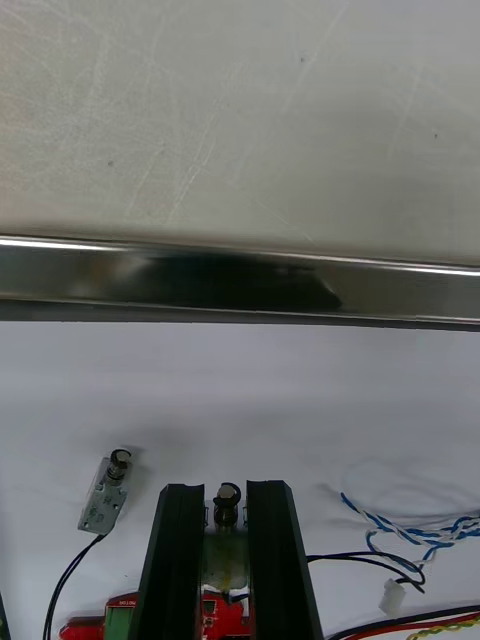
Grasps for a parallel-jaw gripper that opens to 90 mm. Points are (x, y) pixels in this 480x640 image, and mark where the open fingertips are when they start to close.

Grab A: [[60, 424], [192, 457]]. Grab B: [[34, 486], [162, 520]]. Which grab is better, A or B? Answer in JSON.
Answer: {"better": "B", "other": "slips"}

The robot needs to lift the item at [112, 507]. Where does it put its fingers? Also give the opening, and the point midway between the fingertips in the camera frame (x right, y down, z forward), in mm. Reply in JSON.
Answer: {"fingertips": [[58, 469], [160, 497]], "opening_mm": 33, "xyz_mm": [-38, 55, 123]}

